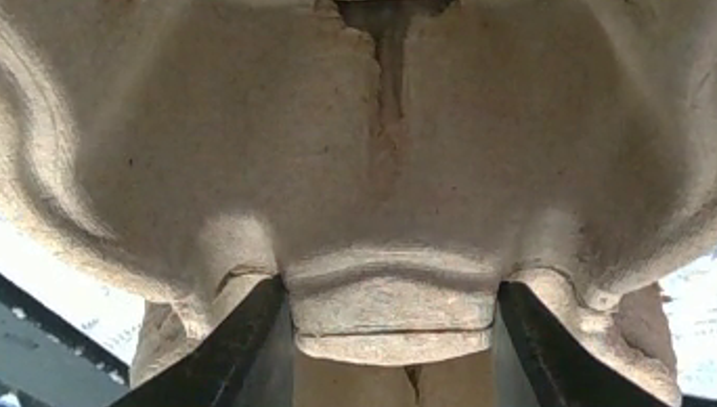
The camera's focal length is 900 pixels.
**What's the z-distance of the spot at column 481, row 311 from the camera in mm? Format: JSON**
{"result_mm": 140}

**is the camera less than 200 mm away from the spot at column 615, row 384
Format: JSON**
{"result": true}

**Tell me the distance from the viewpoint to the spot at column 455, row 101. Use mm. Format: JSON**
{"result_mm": 138}

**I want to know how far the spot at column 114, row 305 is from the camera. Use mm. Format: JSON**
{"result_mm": 363}

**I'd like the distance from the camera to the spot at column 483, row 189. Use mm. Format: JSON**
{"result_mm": 135}

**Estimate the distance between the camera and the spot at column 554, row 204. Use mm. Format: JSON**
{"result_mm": 132}

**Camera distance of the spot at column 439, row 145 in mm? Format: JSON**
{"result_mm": 137}

